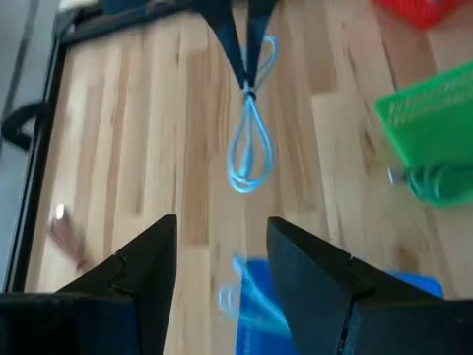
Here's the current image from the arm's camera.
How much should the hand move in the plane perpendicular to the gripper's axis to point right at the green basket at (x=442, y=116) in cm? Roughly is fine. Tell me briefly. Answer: Go 25 centimeters right and 1 centimeter up.
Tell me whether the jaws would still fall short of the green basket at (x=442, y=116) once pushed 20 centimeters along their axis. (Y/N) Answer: Y.
